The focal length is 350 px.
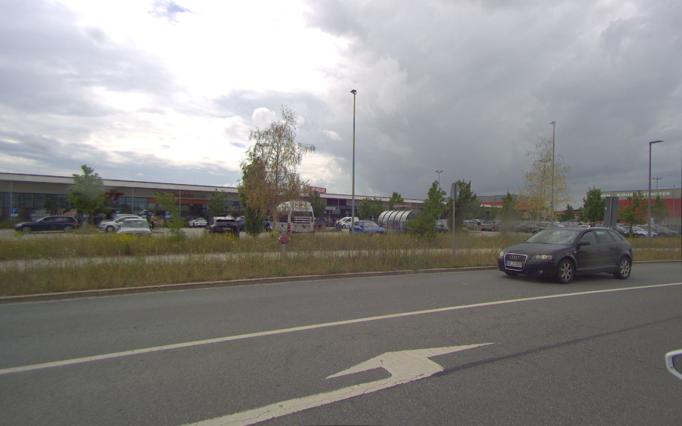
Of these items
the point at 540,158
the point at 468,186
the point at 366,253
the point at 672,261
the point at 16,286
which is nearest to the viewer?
the point at 16,286

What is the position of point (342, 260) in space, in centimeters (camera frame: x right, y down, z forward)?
(-4, 126, 1012)

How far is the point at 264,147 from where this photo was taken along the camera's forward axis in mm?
16058

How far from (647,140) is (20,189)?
223 ft

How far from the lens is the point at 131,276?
7.47m

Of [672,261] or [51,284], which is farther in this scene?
[672,261]

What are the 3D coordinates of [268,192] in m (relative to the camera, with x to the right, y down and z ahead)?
(-3.60, -1.04, 16.67)

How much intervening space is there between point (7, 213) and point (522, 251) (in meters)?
60.8

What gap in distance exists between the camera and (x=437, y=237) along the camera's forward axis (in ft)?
62.3

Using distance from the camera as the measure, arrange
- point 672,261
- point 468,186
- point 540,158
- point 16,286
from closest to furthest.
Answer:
1. point 16,286
2. point 672,261
3. point 540,158
4. point 468,186

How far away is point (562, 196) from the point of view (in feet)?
74.9

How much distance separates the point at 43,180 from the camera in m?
47.8

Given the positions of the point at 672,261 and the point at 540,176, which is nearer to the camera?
the point at 672,261

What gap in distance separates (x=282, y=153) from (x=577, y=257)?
38.4 ft

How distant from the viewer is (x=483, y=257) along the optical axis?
40.4 ft

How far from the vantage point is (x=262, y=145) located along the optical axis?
16667mm

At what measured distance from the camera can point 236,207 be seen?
212 feet

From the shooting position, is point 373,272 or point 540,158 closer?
point 373,272

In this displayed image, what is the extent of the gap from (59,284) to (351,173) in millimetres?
19880

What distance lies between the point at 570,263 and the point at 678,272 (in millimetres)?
5081

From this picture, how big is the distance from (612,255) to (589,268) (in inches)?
39.8

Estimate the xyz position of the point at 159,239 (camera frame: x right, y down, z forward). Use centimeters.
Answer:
(-713, 89, 1353)

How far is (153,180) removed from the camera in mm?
52173
